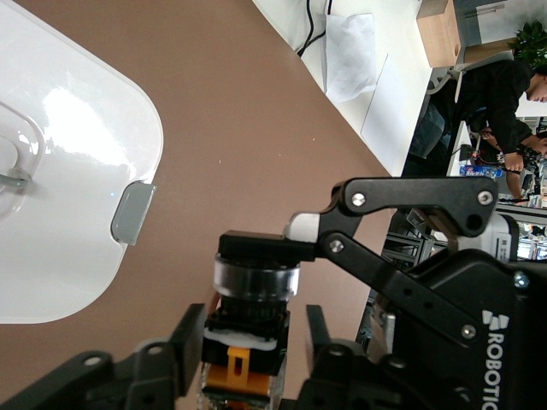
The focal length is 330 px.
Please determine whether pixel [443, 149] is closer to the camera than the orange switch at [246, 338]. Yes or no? no
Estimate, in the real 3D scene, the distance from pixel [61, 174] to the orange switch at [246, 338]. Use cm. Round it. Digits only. 25
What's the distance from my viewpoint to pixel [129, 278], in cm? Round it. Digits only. 50
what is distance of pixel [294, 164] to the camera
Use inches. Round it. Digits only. 30
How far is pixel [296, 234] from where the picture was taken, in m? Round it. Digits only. 0.11
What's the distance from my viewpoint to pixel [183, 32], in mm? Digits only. 500
